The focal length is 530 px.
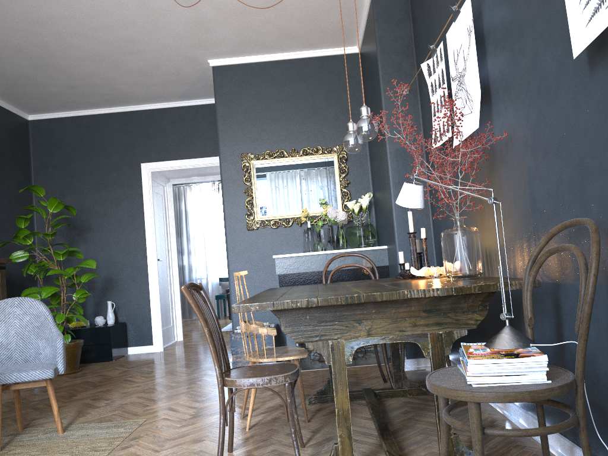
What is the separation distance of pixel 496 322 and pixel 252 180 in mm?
3029

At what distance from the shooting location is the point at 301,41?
505 cm

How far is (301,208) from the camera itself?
5063 millimetres

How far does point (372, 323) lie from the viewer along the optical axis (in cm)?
207

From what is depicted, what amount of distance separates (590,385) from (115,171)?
5.80m

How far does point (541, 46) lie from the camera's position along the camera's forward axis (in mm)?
2018

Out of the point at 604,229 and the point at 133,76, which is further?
the point at 133,76

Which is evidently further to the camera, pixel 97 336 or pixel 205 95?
pixel 205 95

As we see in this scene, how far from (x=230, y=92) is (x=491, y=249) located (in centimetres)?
341

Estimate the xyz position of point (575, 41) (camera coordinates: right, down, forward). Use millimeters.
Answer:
(820, -588, 1592)

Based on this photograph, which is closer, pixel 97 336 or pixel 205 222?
pixel 97 336

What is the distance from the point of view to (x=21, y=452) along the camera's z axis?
2766 millimetres

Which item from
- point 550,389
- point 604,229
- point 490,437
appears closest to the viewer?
point 550,389

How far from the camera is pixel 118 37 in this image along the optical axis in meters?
4.63

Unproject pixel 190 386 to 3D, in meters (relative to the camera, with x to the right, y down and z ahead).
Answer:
(-0.88, 1.17, 4.08)

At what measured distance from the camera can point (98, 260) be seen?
6375mm

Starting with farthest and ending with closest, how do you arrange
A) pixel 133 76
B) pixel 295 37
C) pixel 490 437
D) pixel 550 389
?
pixel 133 76 > pixel 295 37 > pixel 490 437 > pixel 550 389

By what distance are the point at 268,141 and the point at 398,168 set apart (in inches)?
64.8

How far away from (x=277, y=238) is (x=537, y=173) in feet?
10.8

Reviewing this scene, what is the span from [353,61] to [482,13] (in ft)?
9.13

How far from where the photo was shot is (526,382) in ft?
4.99

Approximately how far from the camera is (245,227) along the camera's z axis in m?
5.21

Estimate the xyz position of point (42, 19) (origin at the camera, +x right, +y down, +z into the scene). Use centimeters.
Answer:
(-209, -174, 421)
